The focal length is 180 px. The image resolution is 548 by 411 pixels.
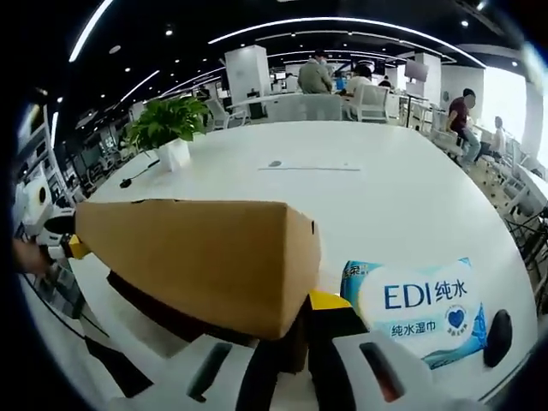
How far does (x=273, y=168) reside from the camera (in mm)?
516

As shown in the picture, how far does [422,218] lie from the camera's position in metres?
0.295

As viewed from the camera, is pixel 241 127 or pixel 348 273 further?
pixel 241 127

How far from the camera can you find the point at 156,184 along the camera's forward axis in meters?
0.579

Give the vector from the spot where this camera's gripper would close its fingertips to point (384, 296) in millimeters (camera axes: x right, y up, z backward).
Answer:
(52, -2, 31)

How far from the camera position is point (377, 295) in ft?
0.325

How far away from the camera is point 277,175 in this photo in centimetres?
48.0

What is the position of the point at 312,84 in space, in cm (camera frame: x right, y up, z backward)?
(35.9, 176.5, -207.4)

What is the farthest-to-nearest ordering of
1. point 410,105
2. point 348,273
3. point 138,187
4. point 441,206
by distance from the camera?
1. point 410,105
2. point 138,187
3. point 441,206
4. point 348,273

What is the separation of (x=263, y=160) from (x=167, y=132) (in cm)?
40.4

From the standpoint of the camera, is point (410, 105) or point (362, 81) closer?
point (362, 81)

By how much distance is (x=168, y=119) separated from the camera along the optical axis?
50.6 cm

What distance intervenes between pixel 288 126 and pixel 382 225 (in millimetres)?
769

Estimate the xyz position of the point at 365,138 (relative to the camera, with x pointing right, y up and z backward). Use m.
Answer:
(0.323, 0.299, -0.661)

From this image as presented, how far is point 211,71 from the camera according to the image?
4.194 meters

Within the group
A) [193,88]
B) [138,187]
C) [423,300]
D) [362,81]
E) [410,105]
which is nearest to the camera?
[423,300]

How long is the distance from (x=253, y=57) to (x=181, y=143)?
15.975 ft

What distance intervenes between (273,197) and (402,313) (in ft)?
1.148

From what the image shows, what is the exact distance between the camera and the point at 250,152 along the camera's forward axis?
64.3 centimetres

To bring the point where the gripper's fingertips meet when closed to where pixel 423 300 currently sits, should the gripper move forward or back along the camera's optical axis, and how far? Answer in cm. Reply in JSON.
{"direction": "back", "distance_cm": 4.3}

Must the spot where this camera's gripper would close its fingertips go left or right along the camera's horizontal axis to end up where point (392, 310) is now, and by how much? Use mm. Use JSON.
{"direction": "right", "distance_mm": 56}

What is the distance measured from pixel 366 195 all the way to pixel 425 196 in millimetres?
164

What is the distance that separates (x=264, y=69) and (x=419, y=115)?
4213mm

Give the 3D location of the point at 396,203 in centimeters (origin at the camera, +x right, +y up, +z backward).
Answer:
(23.5, 1.4, -34.1)

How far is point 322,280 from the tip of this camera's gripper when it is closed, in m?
0.127

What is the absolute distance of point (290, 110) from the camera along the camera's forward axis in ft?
3.696

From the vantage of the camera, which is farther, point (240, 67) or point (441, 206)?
point (240, 67)
